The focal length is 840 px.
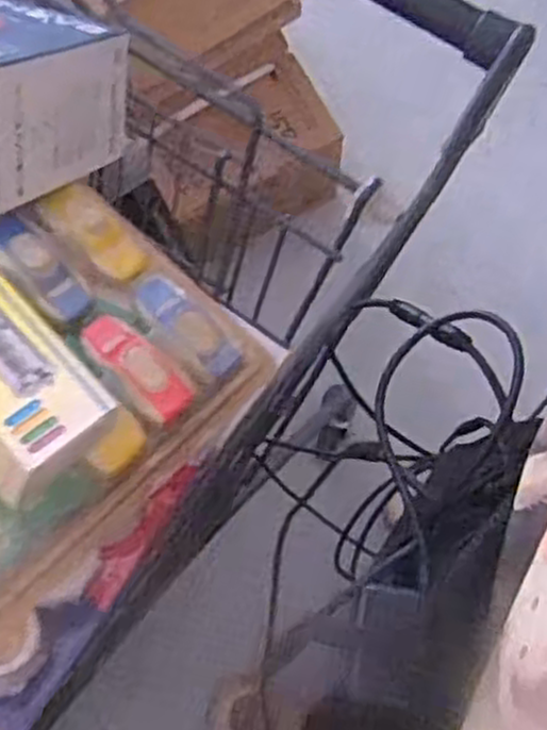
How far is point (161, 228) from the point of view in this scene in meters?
0.612

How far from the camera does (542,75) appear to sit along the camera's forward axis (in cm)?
153.7

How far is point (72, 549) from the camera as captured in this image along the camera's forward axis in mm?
474

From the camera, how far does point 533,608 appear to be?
1.019 ft

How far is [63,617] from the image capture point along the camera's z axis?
495mm

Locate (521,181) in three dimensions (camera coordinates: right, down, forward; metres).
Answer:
(0.449, -0.337, 1.499)

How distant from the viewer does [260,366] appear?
1.723 ft

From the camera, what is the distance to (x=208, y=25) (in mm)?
1274

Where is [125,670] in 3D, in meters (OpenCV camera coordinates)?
(-0.229, 0.464, 1.332)

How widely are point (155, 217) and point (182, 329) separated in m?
0.129

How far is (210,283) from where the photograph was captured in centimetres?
65.5

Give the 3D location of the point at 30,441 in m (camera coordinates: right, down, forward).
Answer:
(-0.110, 0.033, 0.384)

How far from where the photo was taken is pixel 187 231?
611 mm
